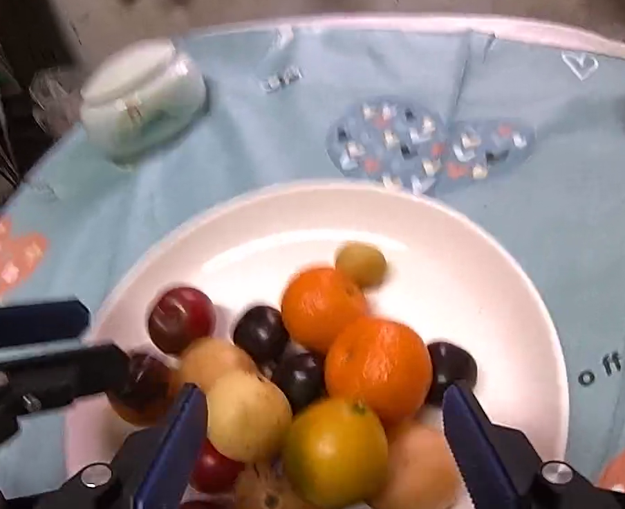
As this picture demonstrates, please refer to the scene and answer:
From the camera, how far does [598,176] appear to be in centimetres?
25.8

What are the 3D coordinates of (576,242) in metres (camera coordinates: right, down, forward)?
(0.165, -0.010, 0.230)

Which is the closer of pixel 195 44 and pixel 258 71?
pixel 258 71

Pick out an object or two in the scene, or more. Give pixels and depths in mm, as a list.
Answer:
- yellow-green orange (334, 451): 129 mm
- lidded pale green ceramic jar (144, 102): 357 mm
- white plate (471, 271): 209 mm

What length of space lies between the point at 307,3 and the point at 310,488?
1080mm

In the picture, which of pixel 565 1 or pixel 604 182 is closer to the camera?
pixel 604 182

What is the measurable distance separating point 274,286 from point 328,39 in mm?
360

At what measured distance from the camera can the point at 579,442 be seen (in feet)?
0.52

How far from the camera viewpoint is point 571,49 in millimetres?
365

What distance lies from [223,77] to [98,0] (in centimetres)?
106.8

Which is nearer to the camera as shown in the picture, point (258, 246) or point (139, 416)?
point (139, 416)

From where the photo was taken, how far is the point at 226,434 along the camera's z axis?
15.3 centimetres

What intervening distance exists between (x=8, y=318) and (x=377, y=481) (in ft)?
0.50

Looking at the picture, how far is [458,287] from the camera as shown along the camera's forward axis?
0.21 m

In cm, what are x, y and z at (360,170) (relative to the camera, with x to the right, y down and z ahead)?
(3.6, -6.4, 31.4)

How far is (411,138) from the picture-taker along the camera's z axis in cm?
32.6

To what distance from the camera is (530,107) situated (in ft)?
1.05

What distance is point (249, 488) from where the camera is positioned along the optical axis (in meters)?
0.15
